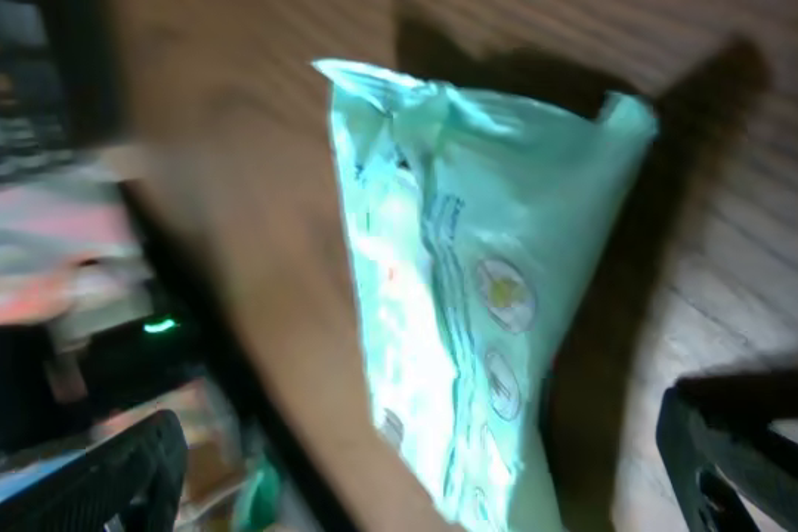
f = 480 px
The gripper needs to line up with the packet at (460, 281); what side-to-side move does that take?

Right by 0.4 in

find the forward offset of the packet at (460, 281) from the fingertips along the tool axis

Approximately 0.7 in

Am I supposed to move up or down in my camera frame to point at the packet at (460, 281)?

Up

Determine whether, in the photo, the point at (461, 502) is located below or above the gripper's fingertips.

Below

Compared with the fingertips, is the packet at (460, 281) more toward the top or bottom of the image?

Top

